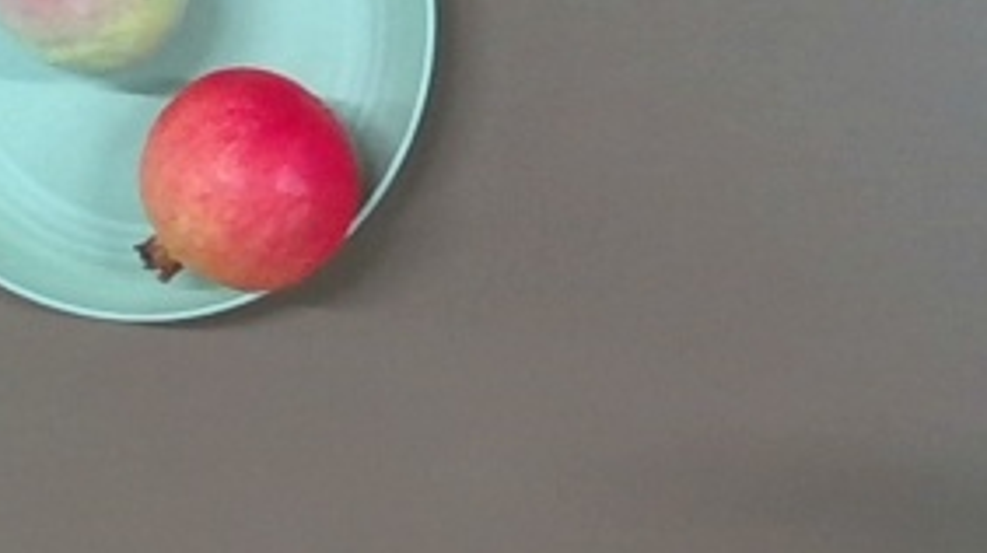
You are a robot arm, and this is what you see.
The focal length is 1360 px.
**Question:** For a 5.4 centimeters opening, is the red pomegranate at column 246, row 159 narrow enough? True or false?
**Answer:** False.

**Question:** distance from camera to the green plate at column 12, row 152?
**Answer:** 53.1 centimeters.

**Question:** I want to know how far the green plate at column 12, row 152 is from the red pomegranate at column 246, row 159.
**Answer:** 12.4 centimeters.

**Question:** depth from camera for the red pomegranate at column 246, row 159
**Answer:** 46.1 centimeters.

